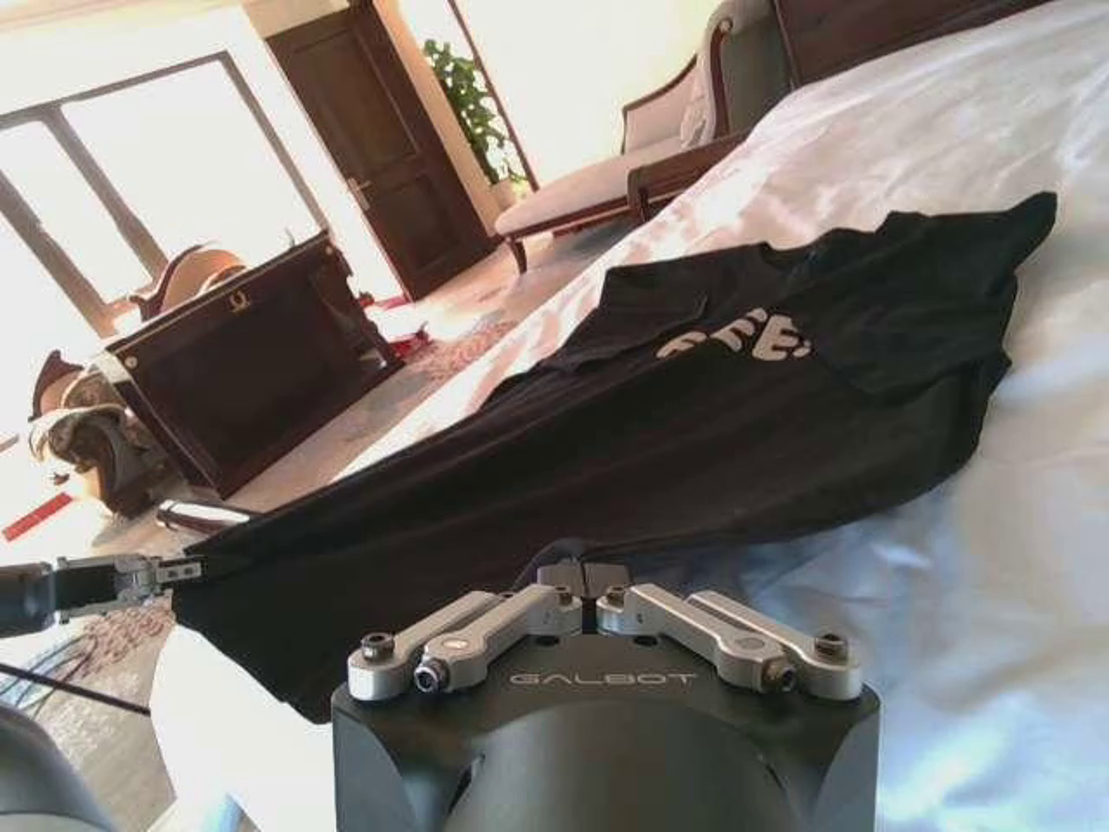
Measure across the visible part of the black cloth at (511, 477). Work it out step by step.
Actual span ≈ 63.9 cm
Edges: (174, 604), (1015, 289)
Span in the image = √((1015 − 174)² + (604 − 289)²) = 898 px
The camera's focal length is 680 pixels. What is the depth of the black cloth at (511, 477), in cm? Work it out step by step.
Distance from the camera = focal length × actual span ÷ span in the image = 680 × 63.9 ÷ 898 = 48.4 cm
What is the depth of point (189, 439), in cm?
299.3
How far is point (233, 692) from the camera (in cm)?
58.4
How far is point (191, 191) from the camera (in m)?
4.597
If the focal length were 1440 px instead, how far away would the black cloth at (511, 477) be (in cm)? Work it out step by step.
Distance from the camera = focal length × actual span ÷ span in the image = 1440 × 63.9 ÷ 898 = 102.5 cm
